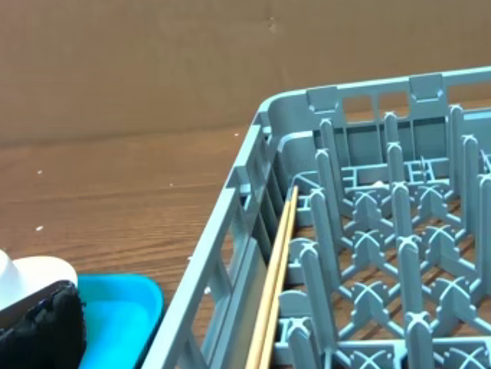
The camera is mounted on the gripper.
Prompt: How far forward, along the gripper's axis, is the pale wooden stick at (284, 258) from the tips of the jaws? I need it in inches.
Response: 7.9 inches.

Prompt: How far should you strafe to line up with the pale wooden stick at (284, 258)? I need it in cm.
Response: From here, 1.6 centimeters to the left.

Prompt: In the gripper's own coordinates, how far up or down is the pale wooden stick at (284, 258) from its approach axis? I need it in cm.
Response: The gripper should go 15.0 centimeters down.

